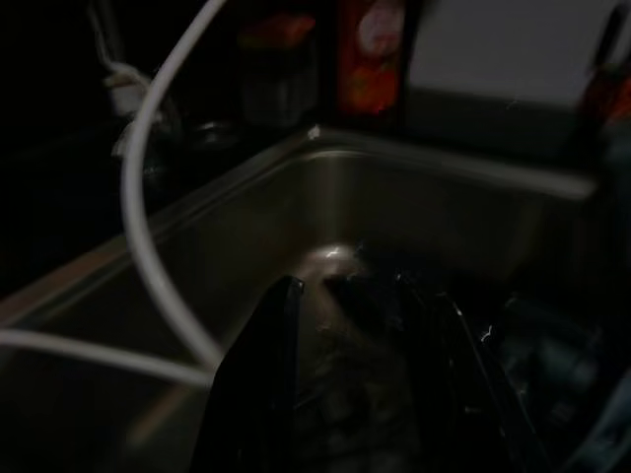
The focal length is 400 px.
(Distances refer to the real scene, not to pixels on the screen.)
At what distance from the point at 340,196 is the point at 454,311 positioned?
495mm

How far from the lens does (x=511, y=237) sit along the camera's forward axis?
1.613ft

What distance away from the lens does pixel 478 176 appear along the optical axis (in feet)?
1.595

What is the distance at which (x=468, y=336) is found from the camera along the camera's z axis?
3.10 inches

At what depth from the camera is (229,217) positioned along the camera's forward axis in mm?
441

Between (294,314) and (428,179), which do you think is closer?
(294,314)

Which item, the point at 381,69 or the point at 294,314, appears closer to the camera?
the point at 294,314

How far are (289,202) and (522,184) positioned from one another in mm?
286

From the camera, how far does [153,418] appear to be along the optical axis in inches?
16.47

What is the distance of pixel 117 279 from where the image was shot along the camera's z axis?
0.344 m

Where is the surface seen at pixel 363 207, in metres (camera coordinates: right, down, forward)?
(0.066, -0.036, 0.571)

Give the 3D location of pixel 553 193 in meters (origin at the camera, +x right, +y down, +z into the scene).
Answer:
(0.274, -0.045, 0.461)

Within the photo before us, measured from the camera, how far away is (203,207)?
40.8 cm

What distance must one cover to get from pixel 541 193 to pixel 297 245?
0.315 metres

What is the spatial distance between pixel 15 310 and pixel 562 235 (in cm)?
51.8

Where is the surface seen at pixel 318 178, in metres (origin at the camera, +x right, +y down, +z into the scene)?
(0.003, -0.075, 0.558)

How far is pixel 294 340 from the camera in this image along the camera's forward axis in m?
0.085

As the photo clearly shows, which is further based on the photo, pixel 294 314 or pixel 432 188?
pixel 432 188

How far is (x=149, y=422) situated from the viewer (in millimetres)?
416

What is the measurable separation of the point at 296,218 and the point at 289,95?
0.167m

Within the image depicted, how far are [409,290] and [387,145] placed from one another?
450 mm
